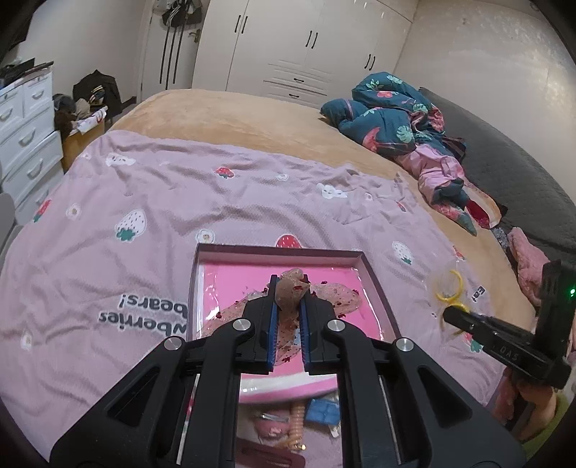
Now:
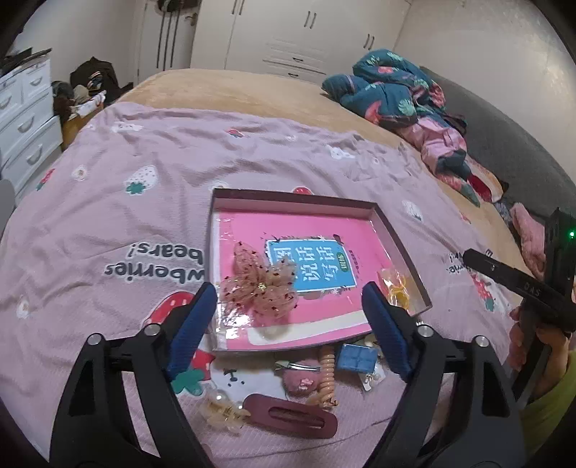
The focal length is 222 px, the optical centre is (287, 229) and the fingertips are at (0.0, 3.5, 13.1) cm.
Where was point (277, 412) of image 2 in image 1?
[248, 452]
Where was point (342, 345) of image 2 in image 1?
[311, 401]
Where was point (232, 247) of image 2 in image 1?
[215, 301]
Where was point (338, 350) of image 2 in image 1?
[308, 405]
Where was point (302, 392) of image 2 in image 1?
[273, 437]
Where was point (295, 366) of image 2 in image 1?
[266, 416]
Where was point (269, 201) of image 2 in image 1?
[253, 255]
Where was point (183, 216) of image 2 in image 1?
[169, 268]
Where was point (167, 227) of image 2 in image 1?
[154, 280]
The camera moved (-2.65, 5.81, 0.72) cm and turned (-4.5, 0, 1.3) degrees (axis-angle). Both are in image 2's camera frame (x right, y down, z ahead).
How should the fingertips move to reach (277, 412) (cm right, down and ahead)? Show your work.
In image 1: (248, 452)
Lens distortion: too large to triangulate
Depth ≈ 15.7 cm
Right of the camera ≈ -1.0 cm
Down from the camera ≈ 17.4 cm
From the fingertips = (right, down, depth) − fingertips = (-1.0, 17.4, 15.7) − (0.0, 3.5, 13.1) = (-1.0, 13.9, 2.6) cm
Would the fingertips close on that exact spot? no
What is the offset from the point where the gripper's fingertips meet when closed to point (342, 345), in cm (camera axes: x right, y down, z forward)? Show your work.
In image 1: (311, 401)
Lens distortion: large, but it has little effect on this depth
Without the rotation = (311, 401) rotated by (4.5, 0, -1.3) degrees = (313, 374)
Parallax in x = 313 − 342 = -29 px
Pixels from centre = 313 − 287 = 26 px
Depth = (focal length × move right − pixels from centre × move ahead) ÷ parallax = (222 × (-2.65) − 26 × 0.72) ÷ (-29) = (-588.3 − 18.72) ÷ (-29) = -607.02 ÷ (-29) = 20.9 cm
Right of the camera ≈ 5.8 cm
Down from the camera ≈ 12.4 cm
From the fingertips = (right, down, depth) − fingertips = (5.8, 12.4, 20.9) − (0.0, 3.5, 13.1) = (5.8, 8.9, 7.8) cm
Would the fingertips close on that exact spot? no
